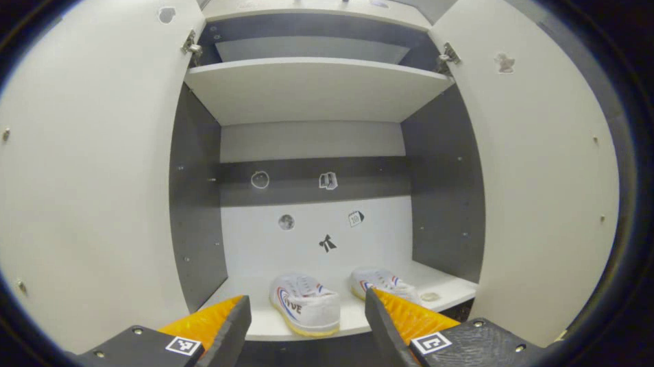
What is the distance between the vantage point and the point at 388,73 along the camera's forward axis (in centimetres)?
34.9

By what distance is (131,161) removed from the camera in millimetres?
153

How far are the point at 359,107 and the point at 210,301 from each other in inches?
23.32

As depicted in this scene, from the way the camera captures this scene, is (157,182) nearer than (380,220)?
Yes

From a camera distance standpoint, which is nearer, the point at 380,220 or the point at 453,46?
the point at 453,46

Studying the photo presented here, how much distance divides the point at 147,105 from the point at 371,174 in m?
0.532

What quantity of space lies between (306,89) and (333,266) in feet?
1.610

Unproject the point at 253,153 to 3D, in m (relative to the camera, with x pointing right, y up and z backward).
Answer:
(-0.190, 0.091, -0.541)

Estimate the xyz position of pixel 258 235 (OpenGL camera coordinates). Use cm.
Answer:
(-17.2, -15.0, -52.4)

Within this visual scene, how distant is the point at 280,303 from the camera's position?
0.297 metres

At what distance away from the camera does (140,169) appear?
17.0cm

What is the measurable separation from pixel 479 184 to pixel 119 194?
20.10 inches

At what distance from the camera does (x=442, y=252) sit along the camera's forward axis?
17.45 inches

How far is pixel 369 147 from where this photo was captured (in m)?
0.595

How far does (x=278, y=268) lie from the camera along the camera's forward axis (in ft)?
1.721

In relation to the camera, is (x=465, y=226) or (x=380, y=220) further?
(x=380, y=220)

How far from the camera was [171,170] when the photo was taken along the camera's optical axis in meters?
0.265
